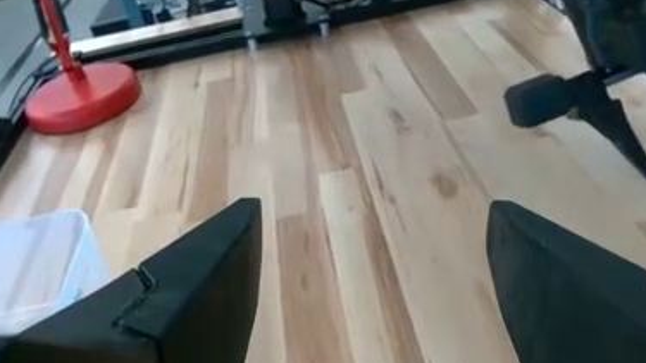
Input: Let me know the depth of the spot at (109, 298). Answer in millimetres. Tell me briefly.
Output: Maybe 68 mm.
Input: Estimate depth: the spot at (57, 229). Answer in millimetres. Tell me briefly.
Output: That's 441 mm.
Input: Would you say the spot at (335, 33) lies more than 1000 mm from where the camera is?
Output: No
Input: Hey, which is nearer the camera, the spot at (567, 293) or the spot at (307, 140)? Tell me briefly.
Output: Pretty sure it's the spot at (567, 293).
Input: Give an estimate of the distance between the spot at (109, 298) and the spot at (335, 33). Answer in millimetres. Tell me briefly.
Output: Close to 796 mm.
